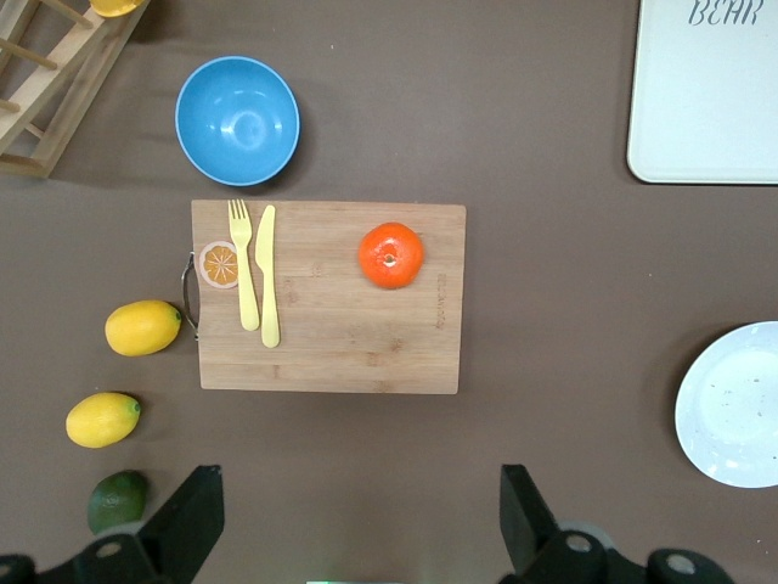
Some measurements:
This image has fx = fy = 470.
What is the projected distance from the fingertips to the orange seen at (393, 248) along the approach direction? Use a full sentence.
The fingertips would come level with the orange seen at (393, 248) after a forward move of 36.2cm.
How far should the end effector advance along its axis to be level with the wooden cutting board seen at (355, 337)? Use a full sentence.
Counting only the direction the gripper points, the wooden cutting board seen at (355, 337) is ahead of the jaw tips by 42.4cm.
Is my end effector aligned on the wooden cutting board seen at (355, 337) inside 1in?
No.
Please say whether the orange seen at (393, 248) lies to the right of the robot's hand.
Yes.
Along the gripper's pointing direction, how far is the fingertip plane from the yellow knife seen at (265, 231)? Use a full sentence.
Looking down the gripper's axis, the fingertips are behind the yellow knife seen at (265, 231) by 40.9cm.
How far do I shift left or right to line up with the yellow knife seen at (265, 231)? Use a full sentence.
The TCP must translate sideways to align with the yellow knife seen at (265, 231), by 14.3cm left.
